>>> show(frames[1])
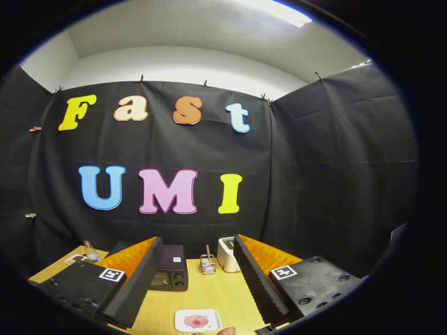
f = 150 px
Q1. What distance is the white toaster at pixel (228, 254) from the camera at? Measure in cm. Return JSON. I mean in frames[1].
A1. {"answer_cm": 60.7}

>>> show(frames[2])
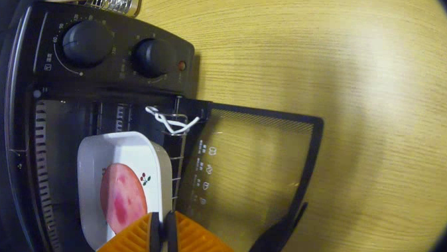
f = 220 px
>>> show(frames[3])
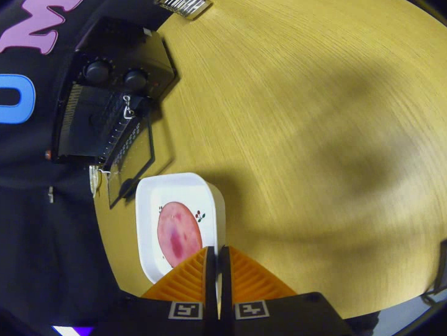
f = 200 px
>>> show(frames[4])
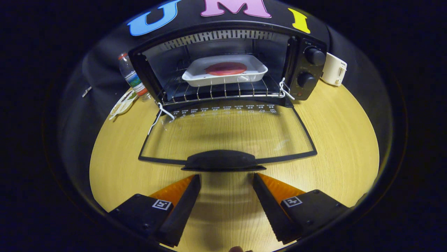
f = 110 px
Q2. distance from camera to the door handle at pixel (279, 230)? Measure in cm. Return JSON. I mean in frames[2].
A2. {"answer_cm": 20.3}

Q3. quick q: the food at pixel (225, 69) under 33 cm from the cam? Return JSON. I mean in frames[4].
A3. {"answer": true}

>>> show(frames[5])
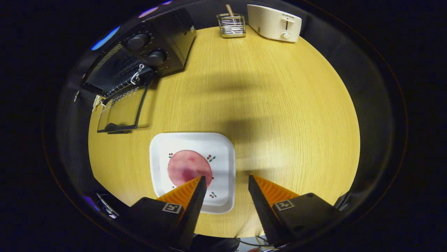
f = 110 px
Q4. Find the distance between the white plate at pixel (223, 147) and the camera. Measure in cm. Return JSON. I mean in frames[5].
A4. {"answer_cm": 17.8}

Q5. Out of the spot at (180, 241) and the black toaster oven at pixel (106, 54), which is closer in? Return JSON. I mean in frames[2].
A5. {"answer": "spot at (180, 241)"}

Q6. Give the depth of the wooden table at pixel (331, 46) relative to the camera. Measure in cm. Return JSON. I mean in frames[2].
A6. {"answer_cm": 17.9}

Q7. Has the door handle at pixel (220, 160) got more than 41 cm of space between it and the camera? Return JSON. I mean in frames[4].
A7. {"answer": false}

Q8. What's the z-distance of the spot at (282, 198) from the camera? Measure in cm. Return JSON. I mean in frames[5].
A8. {"answer_cm": 8.0}

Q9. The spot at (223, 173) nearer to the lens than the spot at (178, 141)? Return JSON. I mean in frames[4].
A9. {"answer": true}

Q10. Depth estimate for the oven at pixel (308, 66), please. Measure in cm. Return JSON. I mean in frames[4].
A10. {"answer_cm": 14.0}

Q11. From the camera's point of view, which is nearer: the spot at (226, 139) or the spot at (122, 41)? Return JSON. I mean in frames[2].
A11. {"answer": "spot at (122, 41)"}

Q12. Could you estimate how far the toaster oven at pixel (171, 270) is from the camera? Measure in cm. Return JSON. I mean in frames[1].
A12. {"answer_cm": 40.4}

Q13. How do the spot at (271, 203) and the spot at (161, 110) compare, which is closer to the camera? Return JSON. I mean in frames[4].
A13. {"answer": "spot at (271, 203)"}

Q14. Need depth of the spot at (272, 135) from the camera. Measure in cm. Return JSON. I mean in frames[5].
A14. {"answer_cm": 17.6}

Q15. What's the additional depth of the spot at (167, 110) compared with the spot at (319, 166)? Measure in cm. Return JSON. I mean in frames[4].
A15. {"answer_cm": 9.0}

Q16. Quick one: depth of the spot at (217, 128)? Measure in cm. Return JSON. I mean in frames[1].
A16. {"answer_cm": 108.8}

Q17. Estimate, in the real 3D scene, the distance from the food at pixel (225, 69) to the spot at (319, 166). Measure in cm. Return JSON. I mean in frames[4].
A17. {"answer_cm": 29.0}

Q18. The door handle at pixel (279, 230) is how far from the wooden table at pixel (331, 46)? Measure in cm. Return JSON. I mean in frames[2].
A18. {"answer_cm": 21.5}

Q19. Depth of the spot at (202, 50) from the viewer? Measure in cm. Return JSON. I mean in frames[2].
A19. {"answer_cm": 24.4}

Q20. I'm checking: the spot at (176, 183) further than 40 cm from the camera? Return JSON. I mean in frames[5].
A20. {"answer": false}

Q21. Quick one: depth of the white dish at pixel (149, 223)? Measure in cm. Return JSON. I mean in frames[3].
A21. {"answer_cm": 24.6}

